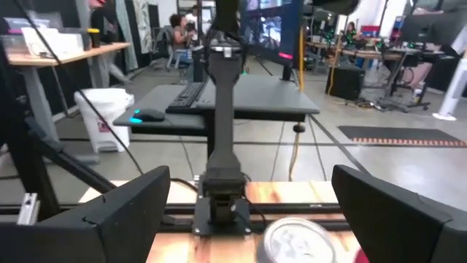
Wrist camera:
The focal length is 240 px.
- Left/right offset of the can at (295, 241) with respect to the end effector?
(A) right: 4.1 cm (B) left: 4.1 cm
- (A)
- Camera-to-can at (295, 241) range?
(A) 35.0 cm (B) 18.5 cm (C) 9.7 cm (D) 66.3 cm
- (B)
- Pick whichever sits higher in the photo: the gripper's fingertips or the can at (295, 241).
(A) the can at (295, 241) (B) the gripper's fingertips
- (B)
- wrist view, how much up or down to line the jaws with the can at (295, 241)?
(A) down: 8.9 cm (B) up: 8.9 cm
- (A)
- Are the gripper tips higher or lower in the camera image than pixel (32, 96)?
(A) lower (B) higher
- (A)
